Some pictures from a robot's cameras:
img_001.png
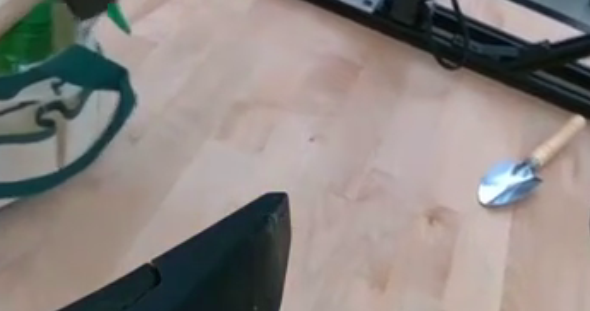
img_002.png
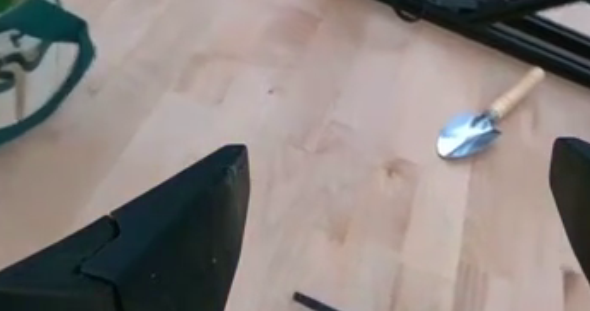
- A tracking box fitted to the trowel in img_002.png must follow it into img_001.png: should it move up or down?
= down
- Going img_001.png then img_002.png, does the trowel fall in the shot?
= no
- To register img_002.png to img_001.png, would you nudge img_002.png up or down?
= down
